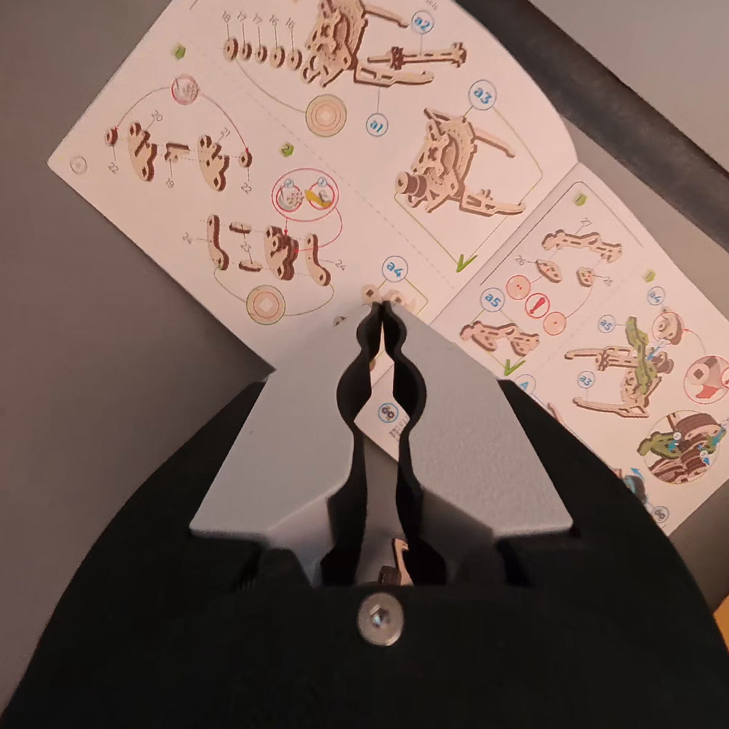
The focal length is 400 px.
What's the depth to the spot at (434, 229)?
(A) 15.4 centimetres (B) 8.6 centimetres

A

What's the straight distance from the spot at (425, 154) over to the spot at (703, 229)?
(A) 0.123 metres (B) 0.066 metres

A

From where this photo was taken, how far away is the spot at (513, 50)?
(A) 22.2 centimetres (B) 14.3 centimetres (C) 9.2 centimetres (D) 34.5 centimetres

B

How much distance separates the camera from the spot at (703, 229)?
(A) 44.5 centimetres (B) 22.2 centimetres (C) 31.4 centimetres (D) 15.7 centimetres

D

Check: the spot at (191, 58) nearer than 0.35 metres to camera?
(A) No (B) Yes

B

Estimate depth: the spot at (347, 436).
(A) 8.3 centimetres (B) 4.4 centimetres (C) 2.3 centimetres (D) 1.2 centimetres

A

